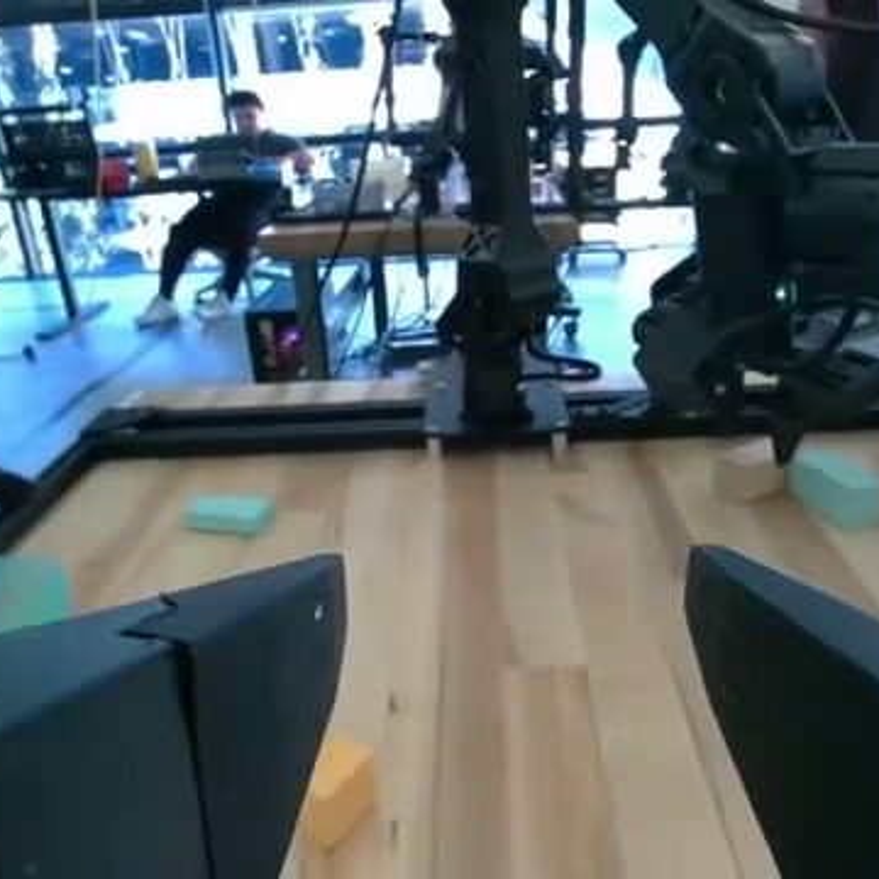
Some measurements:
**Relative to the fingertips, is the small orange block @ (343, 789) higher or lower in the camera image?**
In the camera image, the small orange block @ (343, 789) appears lower than the fingertips.

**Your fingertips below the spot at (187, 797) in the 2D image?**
No.

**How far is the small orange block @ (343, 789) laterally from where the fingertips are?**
Estimate: 5.1 centimetres to the left.

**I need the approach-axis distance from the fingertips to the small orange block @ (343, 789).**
16.4 centimetres or so.

